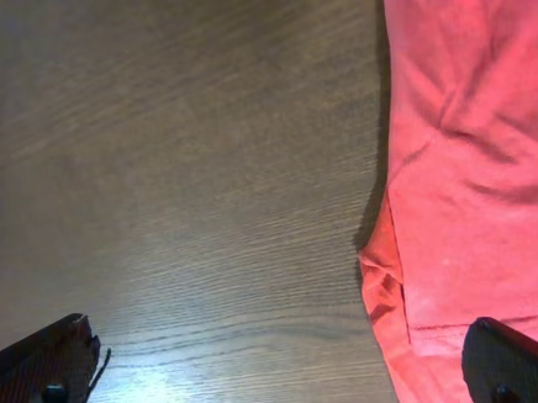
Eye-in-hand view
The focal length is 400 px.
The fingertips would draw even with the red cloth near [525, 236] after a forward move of 9.9 centimeters.
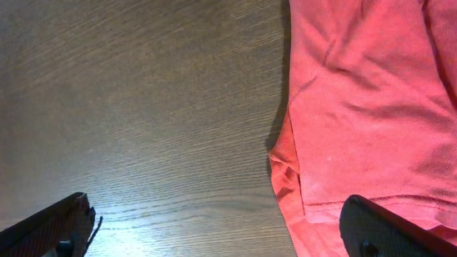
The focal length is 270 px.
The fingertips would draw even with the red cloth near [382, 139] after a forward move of 9.4 centimeters.
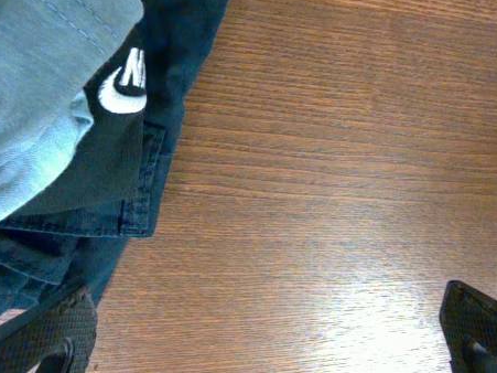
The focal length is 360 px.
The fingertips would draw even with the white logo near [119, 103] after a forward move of 5.8 centimeters.
